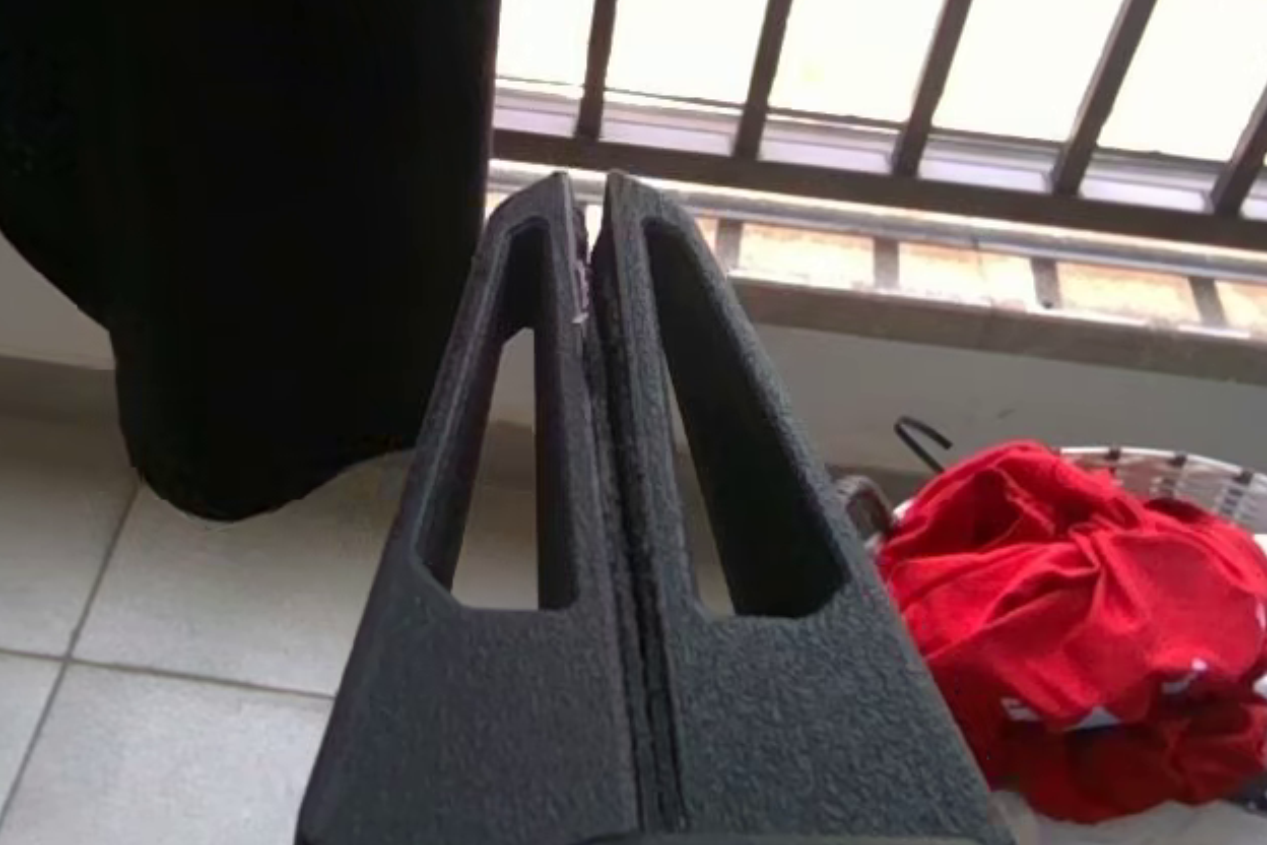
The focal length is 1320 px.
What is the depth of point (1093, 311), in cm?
102.6
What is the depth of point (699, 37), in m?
1.06
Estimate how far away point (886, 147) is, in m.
1.07
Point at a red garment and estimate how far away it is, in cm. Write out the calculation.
Location: (1077, 588)
Opposite edges: (1011, 445), (1196, 802)
Apparent size = sqrt((1196 - 1011)**2 + (802 - 445)**2) = 402 px
Physical size ~ 19.5 cm
Distance = focal length * physical size / apparent size = 1320 * 19.5 / 402 = 64.0 cm
